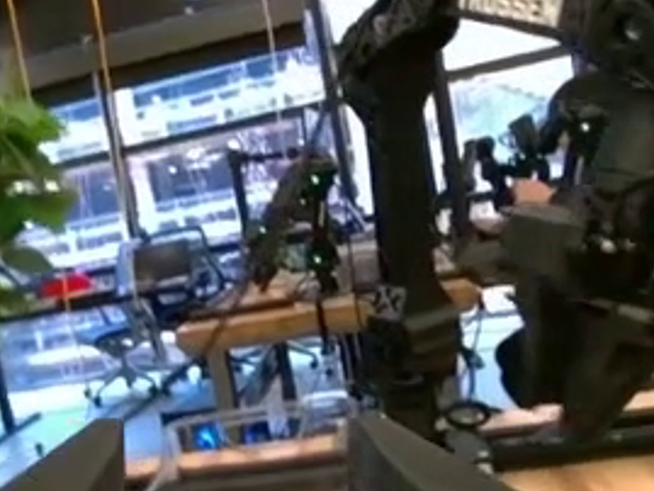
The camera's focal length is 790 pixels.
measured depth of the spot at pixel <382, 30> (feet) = 2
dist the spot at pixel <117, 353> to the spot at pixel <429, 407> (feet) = 14
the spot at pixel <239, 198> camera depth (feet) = 15
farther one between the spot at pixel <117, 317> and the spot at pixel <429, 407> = spot at pixel <117, 317>
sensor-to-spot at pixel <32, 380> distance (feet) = 16
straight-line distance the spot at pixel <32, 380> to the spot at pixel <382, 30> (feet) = 15
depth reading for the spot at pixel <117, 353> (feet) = 16
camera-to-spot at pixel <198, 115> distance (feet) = 16
